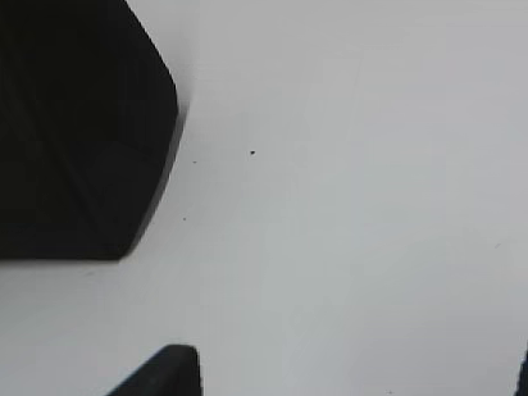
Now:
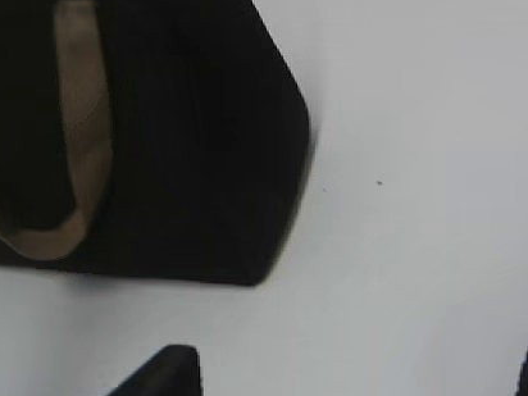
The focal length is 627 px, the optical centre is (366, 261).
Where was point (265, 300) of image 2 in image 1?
[133, 278]
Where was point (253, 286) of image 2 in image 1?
[115, 262]
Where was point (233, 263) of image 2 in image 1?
[92, 235]
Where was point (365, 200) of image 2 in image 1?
[239, 171]
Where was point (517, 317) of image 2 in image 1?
[394, 276]
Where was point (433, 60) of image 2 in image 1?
[306, 35]
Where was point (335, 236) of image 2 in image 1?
[207, 208]
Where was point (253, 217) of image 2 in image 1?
[112, 185]
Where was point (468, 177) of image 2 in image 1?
[343, 145]
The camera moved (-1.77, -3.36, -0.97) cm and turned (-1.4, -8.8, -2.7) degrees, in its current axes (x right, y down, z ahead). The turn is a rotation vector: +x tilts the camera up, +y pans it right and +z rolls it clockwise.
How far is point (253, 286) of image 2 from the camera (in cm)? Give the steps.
In image 1: (115, 262)
Lens distortion: small
Corrected for the turn = (115, 262) rotated by (1.4, 8.8, 2.7) degrees = (221, 238)
Disparity in y = 238 - 286 = -48 px
Pixels from centre = 238 - 261 = -23 px
Depth = (focal length * move down - pixels from centre * move ahead) / disparity = (627 * (-3.36) - (-23) * (-0.97)) / (-48) = (-2106.72 - 22.31) / (-48) = -2129.03 / (-48) = 44.4 cm
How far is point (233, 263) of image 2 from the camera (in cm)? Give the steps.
In image 1: (92, 235)
Lens distortion: small
Corrected for the turn = (92, 235) rotated by (1.4, 8.8, 2.7) degrees = (202, 211)
Disparity in y = 211 - 263 = -52 px
Pixels from centre = 211 - 261 = -50 px
Depth = (focal length * move down - pixels from centre * move ahead) / disparity = (627 * (-3.36) - (-50) * (-0.97)) / (-52) = (-2106.72 - 48.5) / (-52) = -2155.22 / (-52) = 41.4 cm
